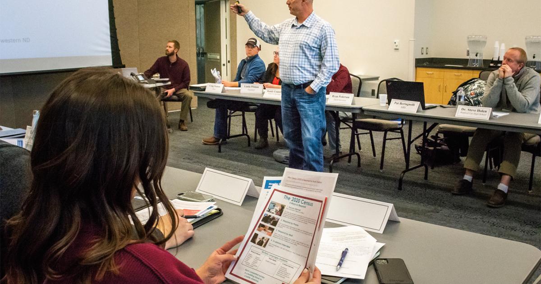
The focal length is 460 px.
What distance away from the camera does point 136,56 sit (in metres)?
7.02

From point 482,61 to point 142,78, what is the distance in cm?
460

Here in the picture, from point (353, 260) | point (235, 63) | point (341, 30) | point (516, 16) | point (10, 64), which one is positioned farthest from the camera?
point (235, 63)

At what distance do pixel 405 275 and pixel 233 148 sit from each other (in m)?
4.06

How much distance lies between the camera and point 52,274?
28.1 inches

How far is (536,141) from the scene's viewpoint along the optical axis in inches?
133

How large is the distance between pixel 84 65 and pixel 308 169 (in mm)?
2579

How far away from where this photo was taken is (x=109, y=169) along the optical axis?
731 millimetres

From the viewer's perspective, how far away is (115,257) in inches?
27.9

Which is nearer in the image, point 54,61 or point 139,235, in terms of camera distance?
point 139,235

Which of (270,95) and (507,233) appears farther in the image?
(270,95)

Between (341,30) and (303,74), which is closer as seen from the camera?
(303,74)

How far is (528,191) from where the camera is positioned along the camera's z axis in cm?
350

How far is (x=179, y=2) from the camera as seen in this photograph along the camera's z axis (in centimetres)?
750

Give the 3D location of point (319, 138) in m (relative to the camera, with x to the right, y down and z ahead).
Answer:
(0.37, -0.03, 3.41)

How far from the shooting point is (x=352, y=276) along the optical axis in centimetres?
108

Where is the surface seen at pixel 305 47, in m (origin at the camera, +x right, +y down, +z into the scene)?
(0.25, -0.68, 3.26)

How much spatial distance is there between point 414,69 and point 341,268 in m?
5.86

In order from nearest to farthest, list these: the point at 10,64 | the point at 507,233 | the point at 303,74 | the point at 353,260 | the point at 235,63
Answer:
the point at 353,260
the point at 507,233
the point at 303,74
the point at 10,64
the point at 235,63

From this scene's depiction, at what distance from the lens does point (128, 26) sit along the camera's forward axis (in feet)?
22.4

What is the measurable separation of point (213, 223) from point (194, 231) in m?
0.07

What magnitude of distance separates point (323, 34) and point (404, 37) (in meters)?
3.58

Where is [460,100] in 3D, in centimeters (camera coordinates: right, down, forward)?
(149, -33, 358)
